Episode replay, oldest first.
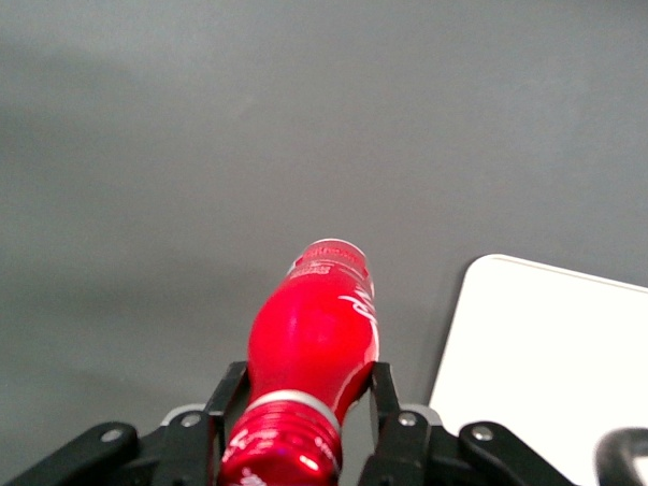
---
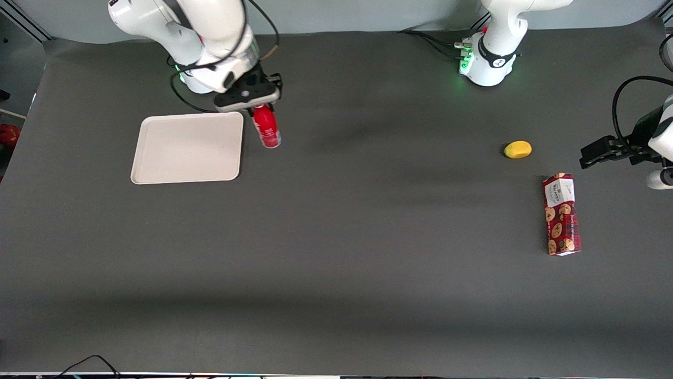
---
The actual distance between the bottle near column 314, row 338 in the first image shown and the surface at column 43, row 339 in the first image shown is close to 53 cm.
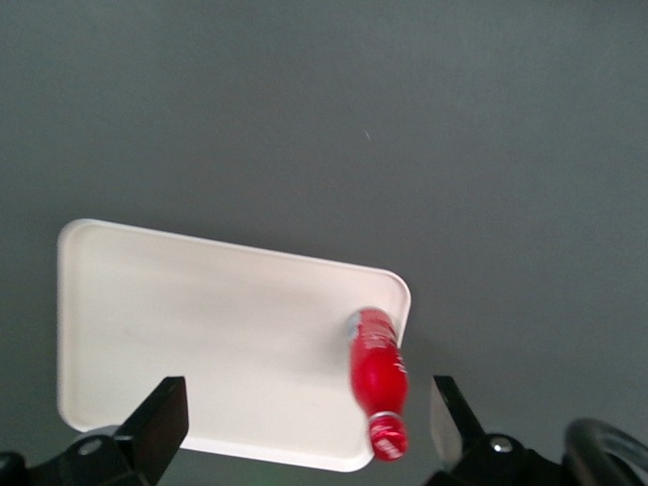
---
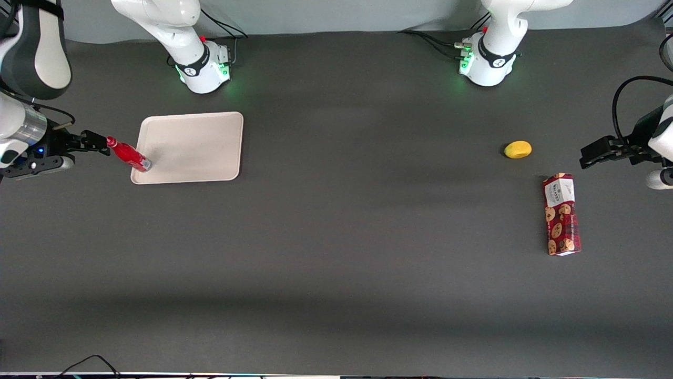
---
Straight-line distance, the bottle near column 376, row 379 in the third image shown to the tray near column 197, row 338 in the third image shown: 23 cm.
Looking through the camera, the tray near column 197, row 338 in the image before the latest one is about 47 cm away.
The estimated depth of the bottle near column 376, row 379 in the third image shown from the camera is 34 cm.
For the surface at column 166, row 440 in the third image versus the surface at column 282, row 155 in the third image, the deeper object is the surface at column 282, row 155 in the third image.
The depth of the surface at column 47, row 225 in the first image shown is 50 cm.
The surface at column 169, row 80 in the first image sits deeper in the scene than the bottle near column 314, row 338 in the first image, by 34 cm.
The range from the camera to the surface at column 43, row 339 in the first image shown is 52 cm.
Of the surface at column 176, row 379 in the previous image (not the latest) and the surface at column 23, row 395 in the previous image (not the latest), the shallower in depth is the surface at column 176, row 379 in the previous image (not the latest).
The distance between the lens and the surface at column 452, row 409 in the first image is 52 cm.
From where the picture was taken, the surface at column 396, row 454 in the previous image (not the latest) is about 29 cm away.
